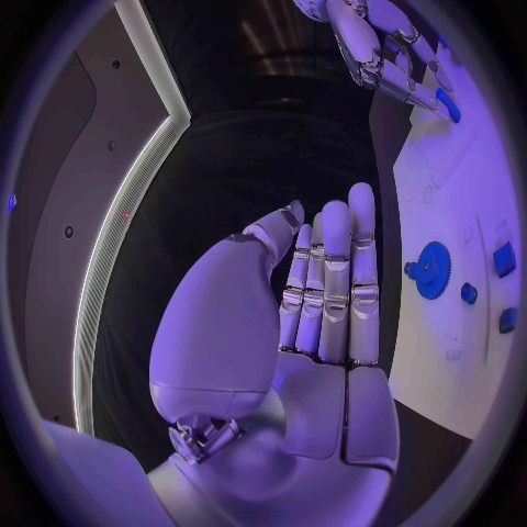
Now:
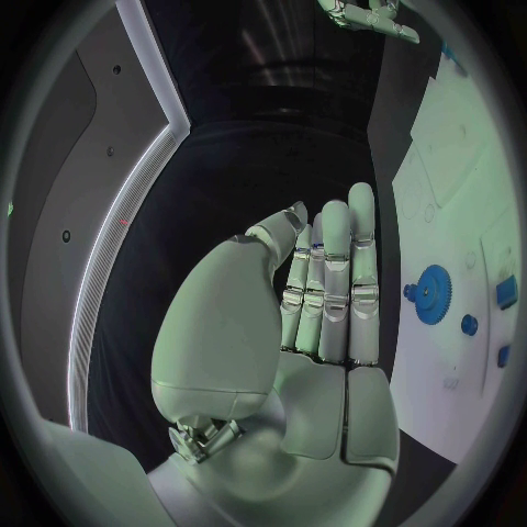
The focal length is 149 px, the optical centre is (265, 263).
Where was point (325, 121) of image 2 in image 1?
[326, 110]
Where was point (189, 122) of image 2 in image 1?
[189, 113]
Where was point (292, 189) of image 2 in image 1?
[294, 176]
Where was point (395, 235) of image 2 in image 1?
[396, 218]
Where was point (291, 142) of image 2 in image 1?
[293, 130]
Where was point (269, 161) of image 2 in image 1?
[271, 150]
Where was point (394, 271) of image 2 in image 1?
[396, 252]
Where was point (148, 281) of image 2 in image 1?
[152, 272]
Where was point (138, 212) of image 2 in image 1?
[141, 205]
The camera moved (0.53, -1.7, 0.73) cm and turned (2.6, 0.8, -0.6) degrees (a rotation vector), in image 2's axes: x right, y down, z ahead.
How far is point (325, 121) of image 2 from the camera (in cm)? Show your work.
Same point in image 1: (326, 110)
Lens distortion: too large to triangulate
Estimated depth ≈ 75.0 cm
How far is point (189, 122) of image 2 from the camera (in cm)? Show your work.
Same point in image 1: (189, 113)
Lens distortion: too large to triangulate
Estimated depth ≈ 112.2 cm
